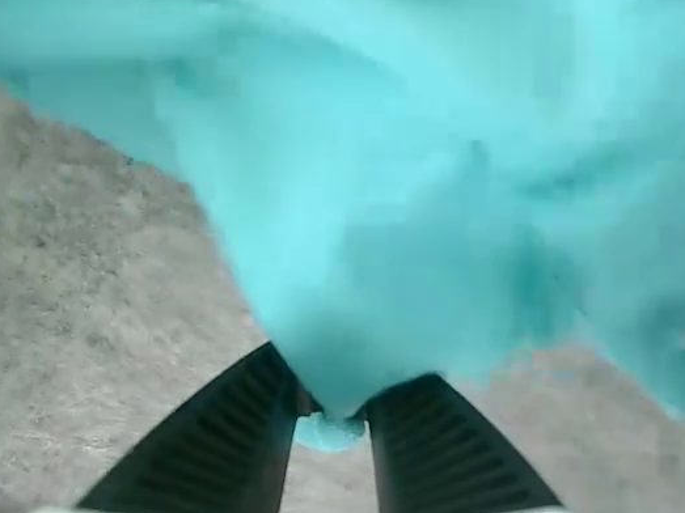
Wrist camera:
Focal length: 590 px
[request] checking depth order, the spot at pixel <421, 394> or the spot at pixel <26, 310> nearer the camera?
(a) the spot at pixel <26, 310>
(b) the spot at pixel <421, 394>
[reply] b
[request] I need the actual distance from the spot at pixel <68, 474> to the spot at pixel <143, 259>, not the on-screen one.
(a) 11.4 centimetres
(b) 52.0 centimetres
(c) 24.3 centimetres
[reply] a
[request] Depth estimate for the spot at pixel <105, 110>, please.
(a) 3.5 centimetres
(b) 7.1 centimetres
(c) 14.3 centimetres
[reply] c
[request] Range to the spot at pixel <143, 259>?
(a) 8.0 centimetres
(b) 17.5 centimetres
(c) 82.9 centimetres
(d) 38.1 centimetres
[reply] b
